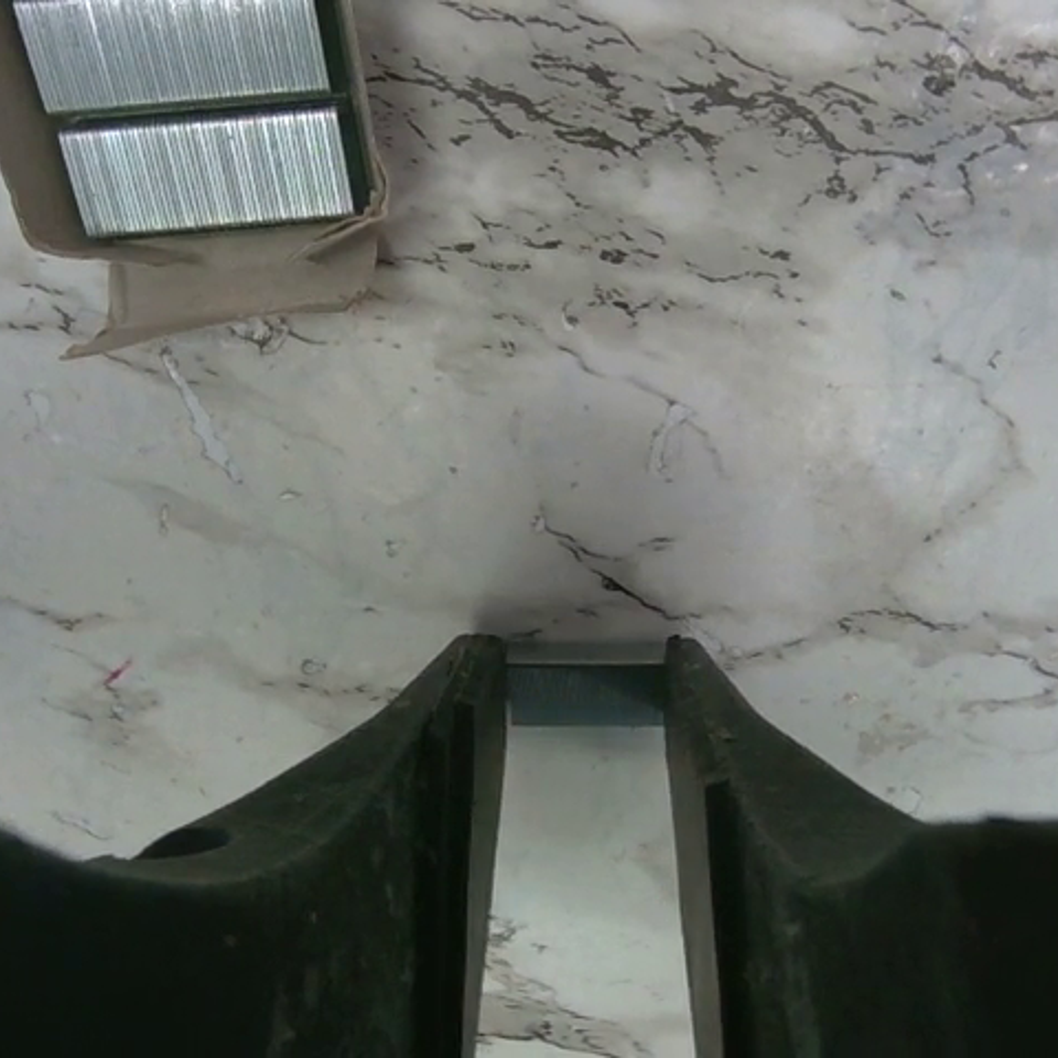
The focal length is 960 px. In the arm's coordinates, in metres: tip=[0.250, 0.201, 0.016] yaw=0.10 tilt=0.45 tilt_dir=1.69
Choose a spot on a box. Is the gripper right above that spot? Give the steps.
Box: at (192, 281)
Spot straight below the gripper: (582, 655)
Error right in the picture ≈ -0.047 m
Error up in the picture ≈ 0.059 m
Picture right, in the arm's axes = (cos(yaw), sin(yaw)) = (cos(0.10), sin(0.10)) = (0.995, 0.100)
Picture up, in the arm's axes = (-sin(yaw), cos(yaw)) = (-0.100, 0.995)
Move = error right × picture right + error up × picture up = -0.047 × (0.995, 0.100) + 0.059 × (-0.100, 0.995) = (-0.053, 0.054) m
New position = tip + move = (0.250, 0.201) + (-0.053, 0.054) = (0.197, 0.255) m
Distance to move = √((-0.053)² + 0.054²) = 0.076 m
Lined up (within 0.02 m)? 0.076 ≥ 0.02, so no
